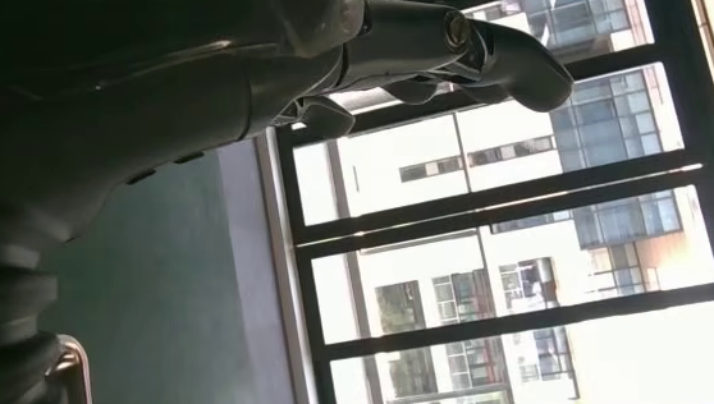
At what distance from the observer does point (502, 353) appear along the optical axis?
2888 mm

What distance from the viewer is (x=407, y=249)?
123.56 inches

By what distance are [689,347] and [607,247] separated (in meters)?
0.59

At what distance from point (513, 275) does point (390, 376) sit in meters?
0.89

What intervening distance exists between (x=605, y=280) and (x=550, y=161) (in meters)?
0.67

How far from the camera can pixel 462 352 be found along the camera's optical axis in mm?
2964

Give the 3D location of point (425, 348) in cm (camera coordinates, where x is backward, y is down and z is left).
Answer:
(-303.9, 81.2, -37.8)

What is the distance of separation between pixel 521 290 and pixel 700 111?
1219 mm

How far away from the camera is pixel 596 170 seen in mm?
2803

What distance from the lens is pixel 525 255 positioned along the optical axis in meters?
2.90

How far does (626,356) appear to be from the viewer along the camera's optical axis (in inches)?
105.10

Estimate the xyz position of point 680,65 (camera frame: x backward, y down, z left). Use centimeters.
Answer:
(-269.6, -66.4, -157.6)

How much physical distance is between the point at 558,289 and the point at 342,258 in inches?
47.91

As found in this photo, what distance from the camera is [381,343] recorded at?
3.13m

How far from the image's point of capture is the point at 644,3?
2.81m

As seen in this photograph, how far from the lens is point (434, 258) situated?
3.08 meters

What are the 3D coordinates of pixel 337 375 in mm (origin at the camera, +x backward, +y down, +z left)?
(-3204, 1014, 116)

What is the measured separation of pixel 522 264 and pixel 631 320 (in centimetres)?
58.4
